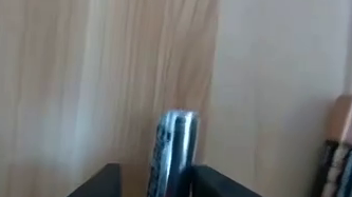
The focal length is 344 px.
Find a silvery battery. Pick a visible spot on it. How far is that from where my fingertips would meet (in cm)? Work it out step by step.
Where the fingertips would meet: pixel (159, 183), depth ≈ 11.0 cm
Silvery battery: pixel (164, 186), depth ≈ 10.1 cm
Ahead = object depth − fingertip depth = 10.1 − 11.0 = -0.9 cm
Right of the fingertips ≈ 0.1 cm
Down from the fingertips ≈ 0.0 cm
Distance = √(ahead² + right² + down²) = √((-0.9)² + 0.1² + 0.0²) = 0.9 cm
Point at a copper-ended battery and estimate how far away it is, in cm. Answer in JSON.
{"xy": [346, 175], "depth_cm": 10.0}
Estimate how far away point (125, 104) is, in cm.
11.5
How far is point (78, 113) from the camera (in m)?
0.12
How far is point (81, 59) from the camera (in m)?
0.12
